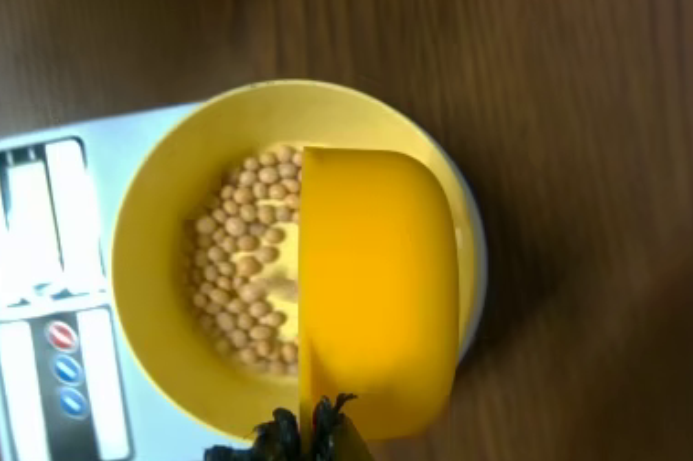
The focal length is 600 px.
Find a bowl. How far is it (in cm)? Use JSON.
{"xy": [264, 116], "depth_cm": 20.5}
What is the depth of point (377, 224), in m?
0.118
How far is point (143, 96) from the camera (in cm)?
27.3
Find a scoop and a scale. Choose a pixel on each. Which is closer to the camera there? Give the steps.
Scoop: at (377, 240), depth ≈ 11.6 cm
Scale: at (88, 423), depth ≈ 25.4 cm
Compare the depths: 11.6 < 25.4
Answer: scoop
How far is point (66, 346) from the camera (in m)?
0.255
